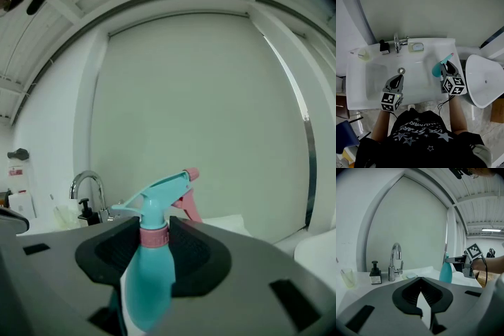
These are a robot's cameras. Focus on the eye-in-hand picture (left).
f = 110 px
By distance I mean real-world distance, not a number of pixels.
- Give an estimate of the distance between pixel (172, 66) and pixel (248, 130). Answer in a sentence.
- A straight line from pixel (172, 66) to pixel (248, 130) would be 564 mm long.
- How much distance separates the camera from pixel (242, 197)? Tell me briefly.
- The depth at pixel (242, 197) is 462 mm.
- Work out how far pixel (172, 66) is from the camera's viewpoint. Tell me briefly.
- The camera's distance to pixel (172, 66) comes out to 502 mm.
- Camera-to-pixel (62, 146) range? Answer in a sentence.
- In this image, the depth of pixel (62, 146) is roughly 455 mm.
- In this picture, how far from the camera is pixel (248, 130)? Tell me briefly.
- The distance between the lens and pixel (248, 130) is 451 mm.
